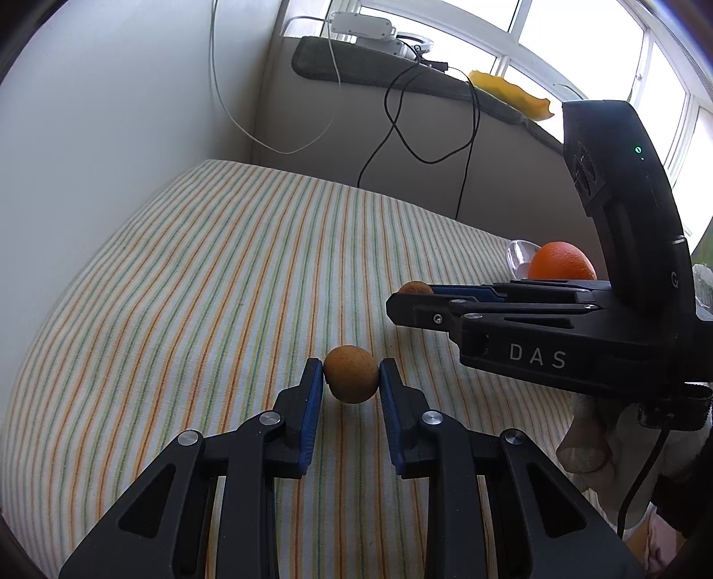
I want to know how far the surface at <522, 424> is from the camera. (in cm) Answer in JSON.
Answer: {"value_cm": 14.1}
Is the surface at <327, 343> more in the foreground than the surface at <398, 392>? Answer in JSON.
Answer: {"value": false}
Estimate the camera's range to the surface at <378, 513>. (in cm) Answer in JSON.
Answer: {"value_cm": 9.4}
Say the depth of the surface at <209, 147>. (in cm) Answer in JSON.
Answer: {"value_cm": 28.4}
Determine whether the surface at <188, 313> is positioned at a distance of less than 10 cm from the camera. Answer in JSON.
Answer: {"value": false}
Where along the depth axis is the surface at <426, 391>, counting from the camera (cm)? Answer in JSON.
Answer: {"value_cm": 14.6}
I want to know how far the surface at <378, 513> is from the surface at <188, 313>. (in cm) Answer in JSON.
Answer: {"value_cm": 14.4}
